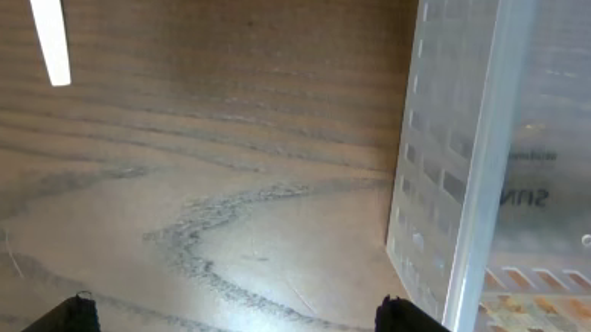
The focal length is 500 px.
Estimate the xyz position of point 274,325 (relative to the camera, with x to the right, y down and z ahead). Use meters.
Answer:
(-0.010, 0.074, 0.232)

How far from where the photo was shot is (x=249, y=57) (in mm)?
198

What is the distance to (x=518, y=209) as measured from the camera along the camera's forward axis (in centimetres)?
23.1

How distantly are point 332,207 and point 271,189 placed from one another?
0.028m

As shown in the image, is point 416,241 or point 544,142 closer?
point 416,241

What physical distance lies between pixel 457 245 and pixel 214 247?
0.112 meters

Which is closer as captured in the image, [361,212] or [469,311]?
[469,311]

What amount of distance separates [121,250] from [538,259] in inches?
7.36

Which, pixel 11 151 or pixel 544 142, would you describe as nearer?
pixel 11 151

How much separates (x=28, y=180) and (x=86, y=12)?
7.5 cm

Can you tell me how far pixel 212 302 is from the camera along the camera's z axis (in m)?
0.225

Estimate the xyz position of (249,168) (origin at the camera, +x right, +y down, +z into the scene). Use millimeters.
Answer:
(-20, 1, 210)

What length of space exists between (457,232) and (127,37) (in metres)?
0.138

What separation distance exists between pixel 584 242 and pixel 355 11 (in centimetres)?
14.8

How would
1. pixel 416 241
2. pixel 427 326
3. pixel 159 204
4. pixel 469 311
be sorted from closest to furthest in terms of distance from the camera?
1. pixel 427 326
2. pixel 469 311
3. pixel 416 241
4. pixel 159 204

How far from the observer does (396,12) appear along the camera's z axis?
202mm

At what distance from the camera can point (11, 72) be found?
185 millimetres

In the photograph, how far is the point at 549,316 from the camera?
195 mm

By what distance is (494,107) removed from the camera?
0.129m

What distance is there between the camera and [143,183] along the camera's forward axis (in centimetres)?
20.5

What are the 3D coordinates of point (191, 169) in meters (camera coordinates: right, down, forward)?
(-0.045, 0.002, 0.207)

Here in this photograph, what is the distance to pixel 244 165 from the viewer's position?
20.9 centimetres

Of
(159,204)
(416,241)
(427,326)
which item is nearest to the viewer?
(427,326)
